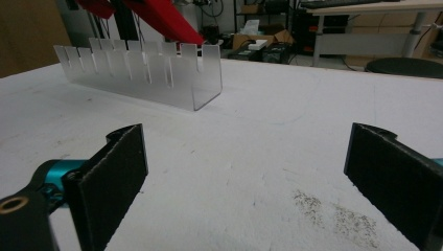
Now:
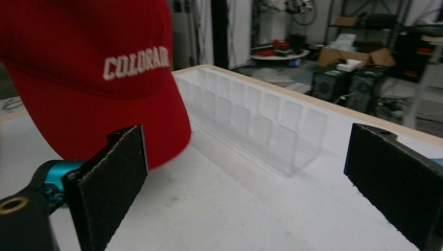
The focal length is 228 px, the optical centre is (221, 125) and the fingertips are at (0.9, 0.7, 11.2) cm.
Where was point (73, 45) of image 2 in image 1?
out of view
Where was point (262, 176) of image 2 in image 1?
[167, 116]
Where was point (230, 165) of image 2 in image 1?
[132, 116]
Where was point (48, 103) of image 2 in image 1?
out of view
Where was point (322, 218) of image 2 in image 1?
[227, 133]
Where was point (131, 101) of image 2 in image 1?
out of view
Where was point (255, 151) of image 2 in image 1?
[158, 98]
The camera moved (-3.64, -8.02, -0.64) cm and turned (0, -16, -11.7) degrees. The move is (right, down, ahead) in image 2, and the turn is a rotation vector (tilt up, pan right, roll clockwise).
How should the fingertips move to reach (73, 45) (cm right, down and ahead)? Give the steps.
Match in image 1: out of view, so can't triangulate
Depth ~ 15.8 cm
Right of the camera = (x - centre x) * depth / focal length = (73 - 221) * 15.8 / 228 = -10.3 cm
Down from the camera = (y - centre y) * depth / focal length = (45 - 125) * 15.8 / 228 = -5.5 cm
Offset = (right, down, depth) - fingertips = (-10.3, -5.5, 15.8) - (0.9, 0.7, 11.2) = (-11.2, -6.2, 4.6) cm
Between the fingers? no
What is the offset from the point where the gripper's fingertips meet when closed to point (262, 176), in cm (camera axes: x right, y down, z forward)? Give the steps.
Match in image 1: (167, 116)
Lens distortion: small
Without the rotation = (167, 116) rotated by (0, 16, 11.7) degrees = (234, 112)
Shift in y = 112 - 176 = -64 px
Pixels from centre = 112 - 125 = -13 px
Depth = (focal length * move down - pixels from centre * move ahead) / shift = (228 * (-8.02) - (-13) * (-0.64)) / (-64) = (-1828.56 - 8.32) / (-64) = -1836.88 / (-64) = 28.7 cm
Right of the camera = (x - centre x) * depth / focal length = (262 - 221) * 28.7 / 228 = 5.2 cm
Down from the camera = (y - centre y) * depth / focal length = (176 - 125) * 28.7 / 228 = 6.4 cm
Offset = (right, down, depth) - fingertips = (5.2, 6.4, 28.7) - (0.9, 0.7, 11.2) = (4.3, 5.7, 17.5) cm
Between the fingers? no
